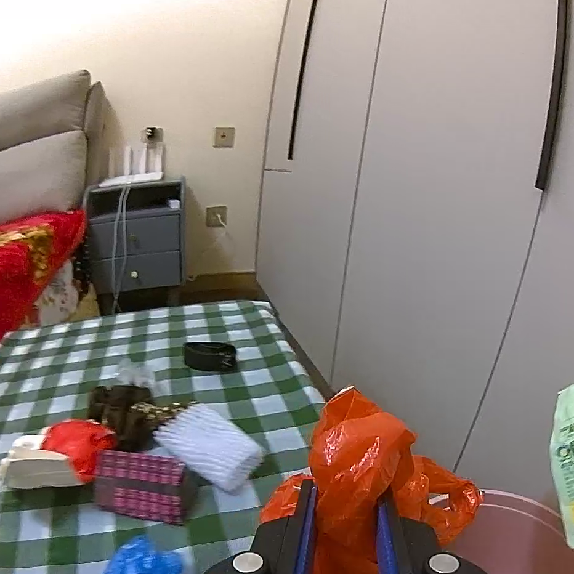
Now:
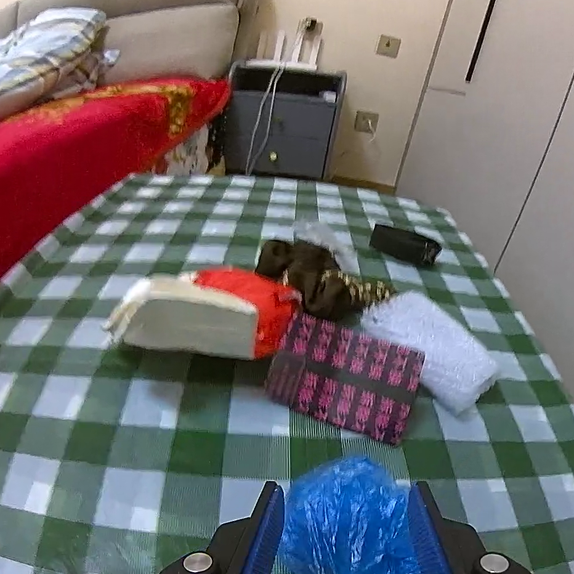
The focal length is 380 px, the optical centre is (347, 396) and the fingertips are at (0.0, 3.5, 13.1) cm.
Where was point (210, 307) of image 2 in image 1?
[44, 460]
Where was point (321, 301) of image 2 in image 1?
[127, 431]
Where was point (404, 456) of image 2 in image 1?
[188, 531]
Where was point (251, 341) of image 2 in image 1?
[76, 475]
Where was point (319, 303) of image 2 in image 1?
[126, 433]
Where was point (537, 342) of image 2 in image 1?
[321, 408]
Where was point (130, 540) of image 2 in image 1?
out of view
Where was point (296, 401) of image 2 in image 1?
[114, 507]
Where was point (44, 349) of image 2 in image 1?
out of view
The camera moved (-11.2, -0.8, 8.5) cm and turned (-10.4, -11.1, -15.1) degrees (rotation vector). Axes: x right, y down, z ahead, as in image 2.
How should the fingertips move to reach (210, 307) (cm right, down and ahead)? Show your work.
Match in image 1: (44, 460)
Lens distortion: too large to triangulate
Depth ≈ 15.5 cm
Right of the camera ≈ -6.0 cm
Down from the camera ≈ -3.9 cm
Offset = (right, down, depth) − fingertips = (-6.0, -3.9, 15.5) − (0.0, 3.5, 13.1) = (-6.0, -7.4, 2.4) cm
Is that point where the fingertips would close? no
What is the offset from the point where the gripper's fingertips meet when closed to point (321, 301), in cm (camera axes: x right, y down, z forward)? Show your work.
Match in image 1: (127, 431)
Lens distortion: too large to triangulate
Depth ≈ 23.5 cm
Right of the camera = (x − centre x) × depth / focal length = (321 − 347) × 23.5 / 380 = -1.6 cm
Down from the camera = (y − centre y) × depth / focal length = (301 − 396) × 23.5 / 380 = -5.9 cm
Offset = (right, down, depth) − fingertips = (-1.6, -5.9, 23.5) − (0.0, 3.5, 13.1) = (-1.6, -9.4, 10.4) cm
Is that point where the fingertips would close? no
